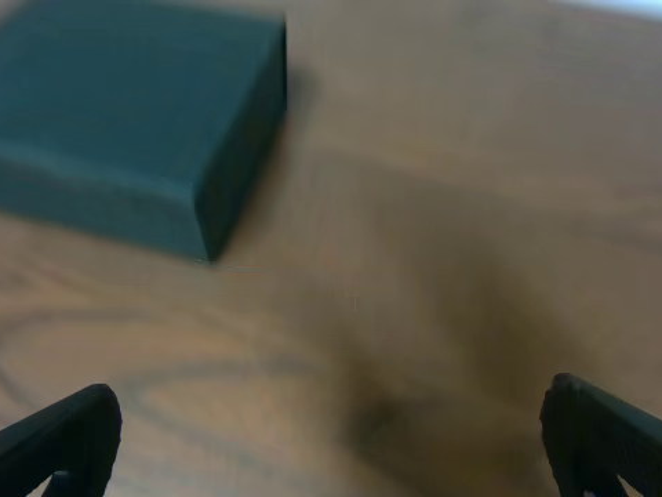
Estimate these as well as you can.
Q1. Depth of the surface at column 432, row 250 from the viewer (cm)? Roughly is fine. Just the number.
A1. 33

Q2. Distance of the surface at column 152, row 227 from the lens (cm)? Roughly is fine. Just the number.
A2. 28

Q3. What's the difference between how far the surface at column 381, row 148 is and how far the surface at column 18, row 167 is from the camera (cm)? Roughly is fine. Just the number.
A3. 13

Q4. In this picture, how far from the camera is the surface at column 246, row 301 (cm)? Roughly is fine. Just the number.
A4. 30

Q5. From the camera's point of view, is the surface at column 578, row 64 or the surface at column 384, row 314 farther away?
A5. surface at column 578, row 64

Q6. Tell me how far it is between the surface at column 246, row 301 and the surface at column 384, row 314. Report lengths in cm. Roughly is fine. Just the number.
A6. 9

Q7. Estimate how far the surface at column 381, row 148 lies from the surface at column 18, row 167 in the physical scene. Report lengths in cm. Roughly is fine. Just the number.
A7. 26

